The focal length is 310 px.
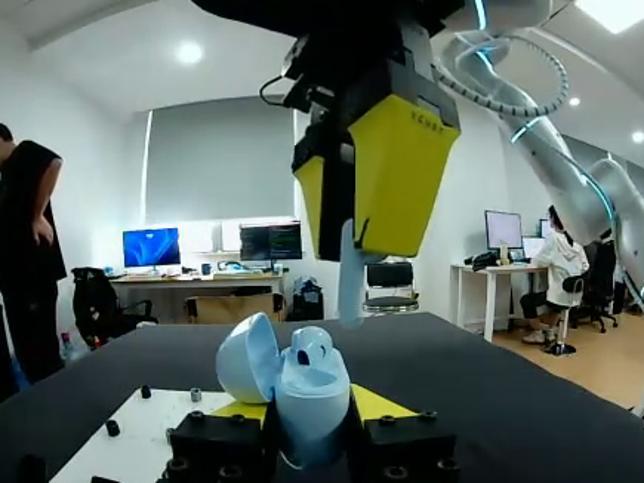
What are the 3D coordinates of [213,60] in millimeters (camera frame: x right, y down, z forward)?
(-858, -1507, 2136)

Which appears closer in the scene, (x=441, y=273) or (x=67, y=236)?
(x=67, y=236)

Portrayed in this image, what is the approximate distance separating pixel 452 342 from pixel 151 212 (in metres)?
3.030

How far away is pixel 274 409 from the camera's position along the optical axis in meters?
0.093

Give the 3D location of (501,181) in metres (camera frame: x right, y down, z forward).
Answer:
(1.852, -0.656, 2.818)

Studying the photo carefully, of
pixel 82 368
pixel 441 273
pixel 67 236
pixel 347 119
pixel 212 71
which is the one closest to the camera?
pixel 347 119

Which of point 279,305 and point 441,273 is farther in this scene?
point 441,273

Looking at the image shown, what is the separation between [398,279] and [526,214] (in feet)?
6.446

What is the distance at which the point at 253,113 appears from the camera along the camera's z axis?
2874 millimetres

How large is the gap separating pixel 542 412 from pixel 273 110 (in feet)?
10.280

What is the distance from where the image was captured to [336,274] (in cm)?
280.0

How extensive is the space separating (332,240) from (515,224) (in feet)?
10.230

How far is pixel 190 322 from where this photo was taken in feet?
4.533

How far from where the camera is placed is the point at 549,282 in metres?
1.930

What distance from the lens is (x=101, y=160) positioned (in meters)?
2.345

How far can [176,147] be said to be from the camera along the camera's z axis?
9.227 ft

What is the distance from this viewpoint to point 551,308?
80.24 inches
